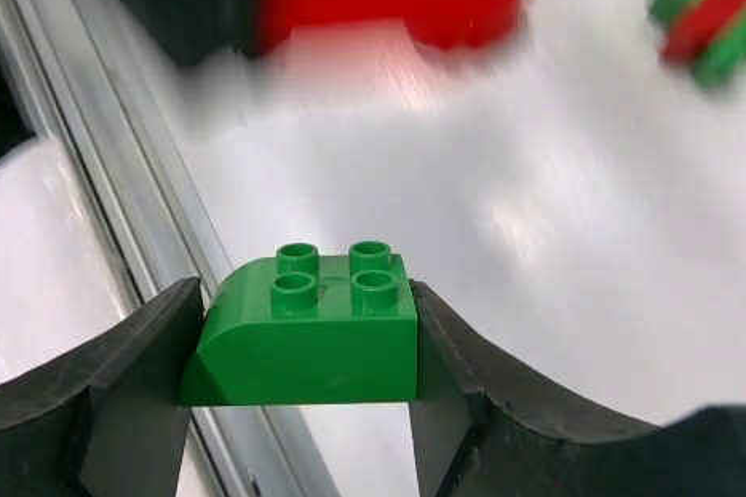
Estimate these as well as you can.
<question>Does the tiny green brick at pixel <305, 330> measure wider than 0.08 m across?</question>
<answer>no</answer>
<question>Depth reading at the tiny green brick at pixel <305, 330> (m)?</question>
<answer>~0.117 m</answer>
